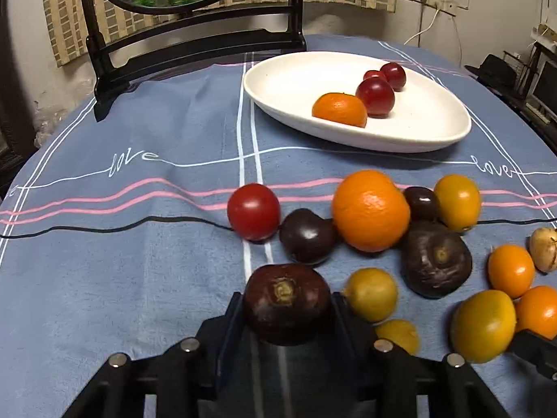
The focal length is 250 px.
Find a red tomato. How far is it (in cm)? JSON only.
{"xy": [253, 211], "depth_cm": 13.4}
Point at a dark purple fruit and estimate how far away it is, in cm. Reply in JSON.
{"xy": [286, 308], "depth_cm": 10.5}
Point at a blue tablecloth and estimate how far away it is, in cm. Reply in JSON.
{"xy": [123, 261], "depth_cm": 13.8}
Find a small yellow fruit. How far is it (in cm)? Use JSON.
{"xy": [371, 295], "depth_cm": 10.8}
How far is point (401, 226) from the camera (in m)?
0.121
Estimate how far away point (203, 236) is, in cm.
14.4
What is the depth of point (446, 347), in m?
0.106
